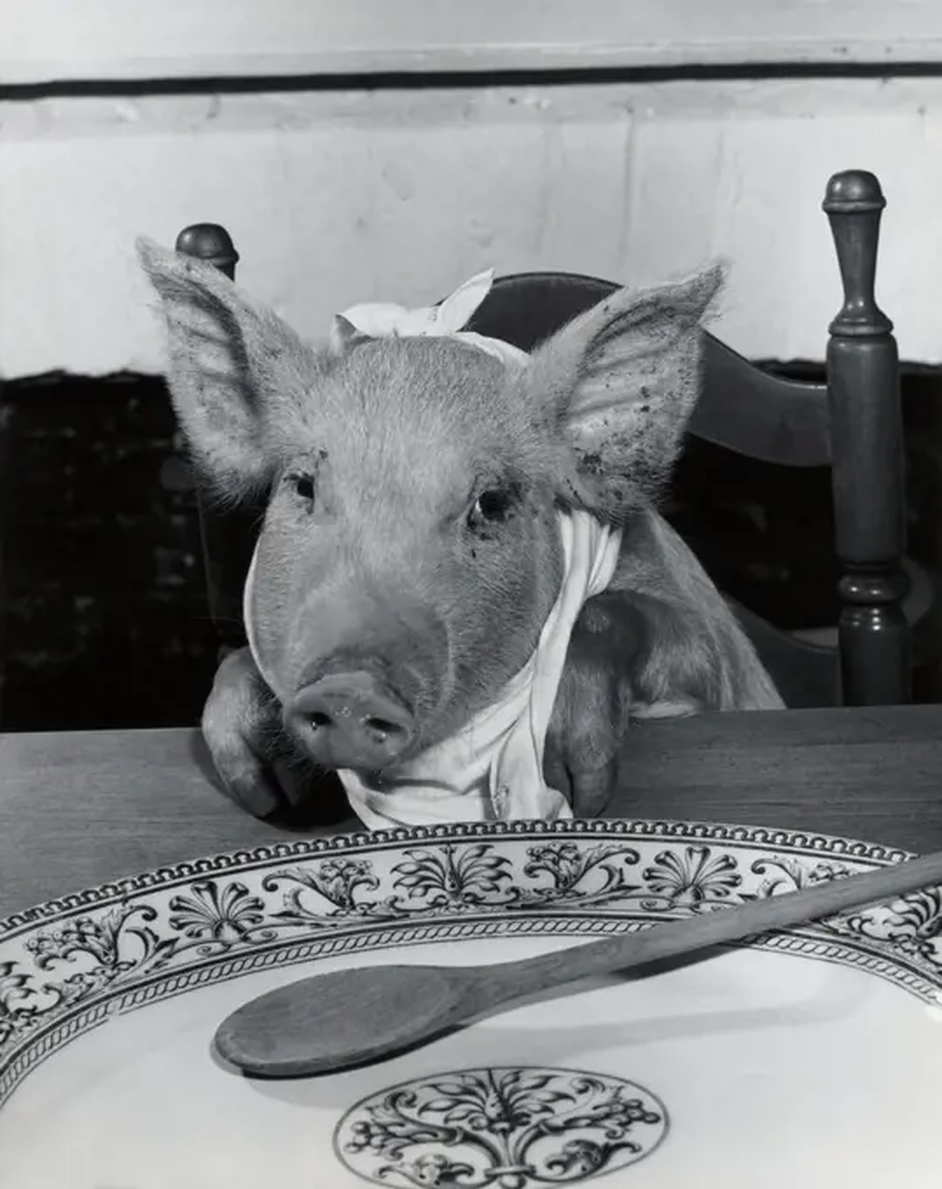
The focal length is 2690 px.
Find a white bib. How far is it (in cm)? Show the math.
Location: (528, 698)
Endpoints: (481, 273), (481, 819)
Span in pixels = 819 - 273 = 546 px
Actual span ≈ 27.2 cm
Depth = focal length × actual span / span in pixels = 2690 × 27.2 / 546 = 134.0 cm
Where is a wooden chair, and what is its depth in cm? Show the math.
Location: (748, 432)
Endpoints: (177, 249), (900, 479)
Span in pixels = √((900 - 177)² + (479 - 249)²) = 759 px
Actual span ≈ 47.0 cm
Depth = focal length × actual span / span in pixels = 2690 × 47.0 / 759 = 166.6 cm
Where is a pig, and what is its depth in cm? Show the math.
Location: (448, 534)
Endpoints: (191, 450), (768, 675)
Span in pixels = √((768 - 191)² + (675 - 450)²) = 619 px
Actual span ≈ 31.3 cm
Depth = focal length × actual span / span in pixels = 2690 × 31.3 / 619 = 136.0 cm
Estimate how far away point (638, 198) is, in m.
2.103
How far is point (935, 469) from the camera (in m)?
2.237
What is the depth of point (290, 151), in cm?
210.5
